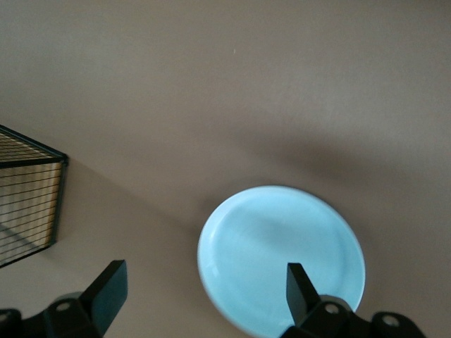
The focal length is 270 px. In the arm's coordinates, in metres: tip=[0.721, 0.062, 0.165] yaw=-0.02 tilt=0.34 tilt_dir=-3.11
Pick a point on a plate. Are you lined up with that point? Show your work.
Plate: at (266, 228)
Going straight down, the gripper lands at: (262, 204)
Offset right in the image ~ 0.006 m
Offset up in the image ~ -0.029 m
Image right, in the arm's axes = (cos(yaw), sin(yaw)) = (cos(-0.02), sin(-0.02)) = (1.000, -0.020)
Image up, in the arm's axes = (-sin(yaw), cos(yaw)) = (0.020, 1.000)
Move = offset right * image right + offset up * image up = 0.006 * (1.000, -0.020) + (-0.029) * (0.020, 1.000) = (0.005, -0.029) m
Target = tip + move = (0.721, 0.062) + (0.005, -0.029) = (0.726, 0.033) m
Length of the move = sqrt(0.005**2 + (-0.029)**2) = 0.029 m
Lined up (within 0.02 m)? 0.029 >= 0.02, so no
